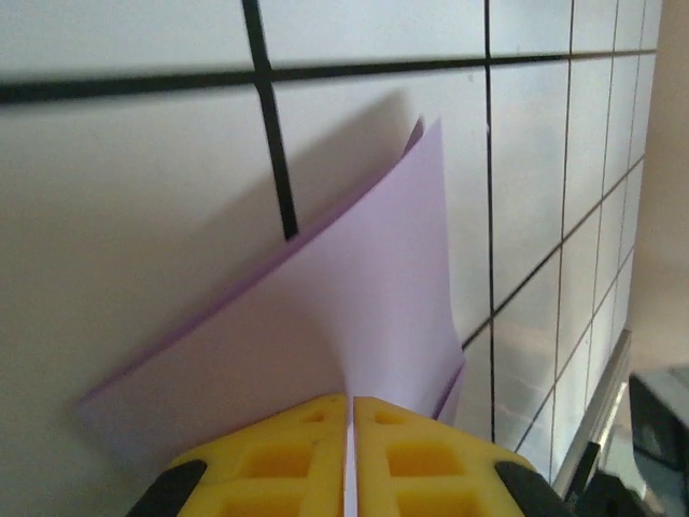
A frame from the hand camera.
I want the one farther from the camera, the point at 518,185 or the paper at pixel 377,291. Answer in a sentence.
Looking at the point at 518,185 and the paper at pixel 377,291, the one further back is the point at 518,185.
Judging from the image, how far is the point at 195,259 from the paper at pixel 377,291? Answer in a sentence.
The point at 195,259 and the paper at pixel 377,291 are 53 millimetres apart.
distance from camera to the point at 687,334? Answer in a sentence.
The picture puts the point at 687,334 at a depth of 532 millimetres.
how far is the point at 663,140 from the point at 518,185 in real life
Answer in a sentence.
The direct distance between the point at 518,185 and the point at 663,140 works out to 415 millimetres.
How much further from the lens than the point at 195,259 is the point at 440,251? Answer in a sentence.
The additional distance from the camera to the point at 440,251, beyond the point at 195,259, is 63 millimetres.
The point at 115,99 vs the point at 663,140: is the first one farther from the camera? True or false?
False
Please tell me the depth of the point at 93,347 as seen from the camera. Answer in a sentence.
In this image, the depth of the point at 93,347 is roughly 64 millimetres.
